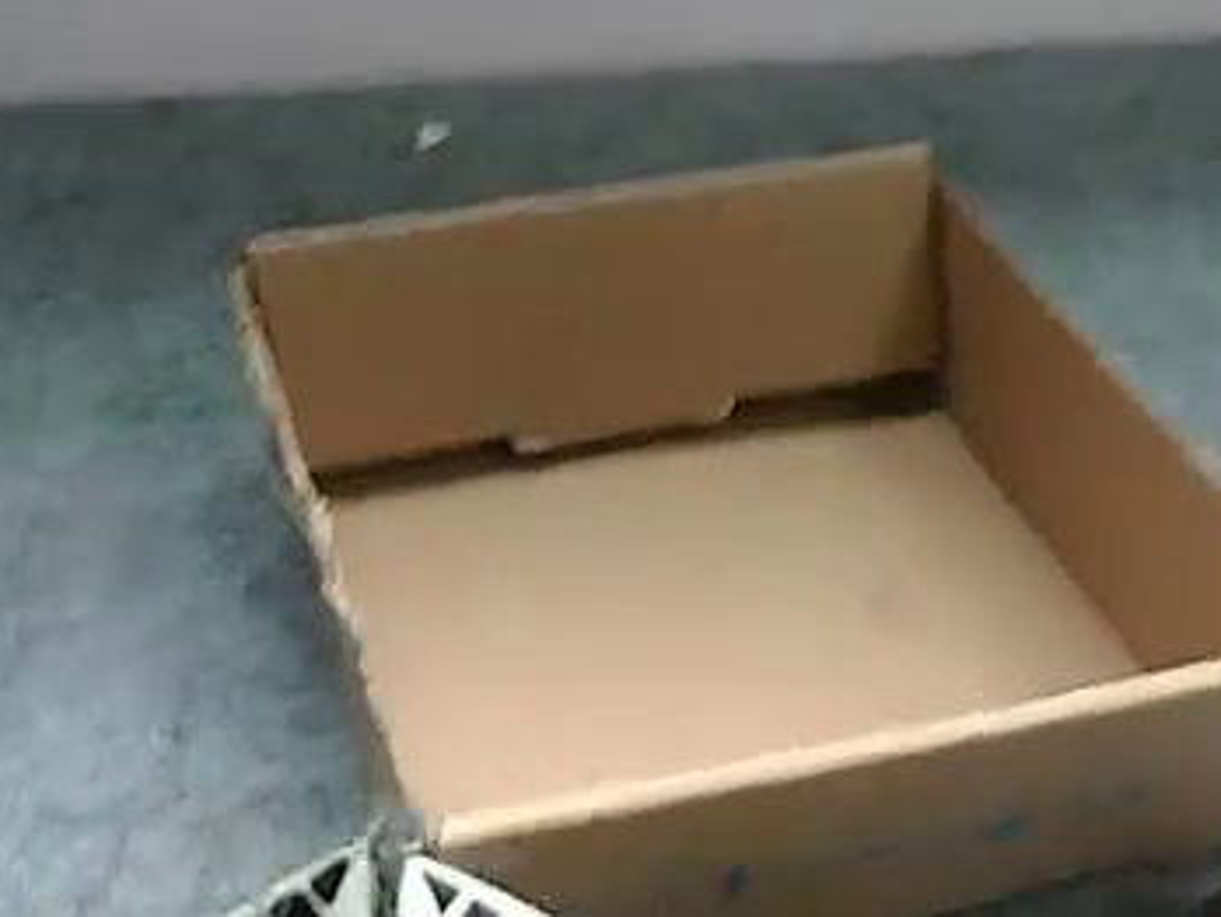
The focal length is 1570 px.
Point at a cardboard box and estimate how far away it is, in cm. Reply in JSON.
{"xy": [785, 596], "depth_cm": 31.8}
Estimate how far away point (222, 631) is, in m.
0.314
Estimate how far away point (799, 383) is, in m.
0.351
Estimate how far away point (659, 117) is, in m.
0.456
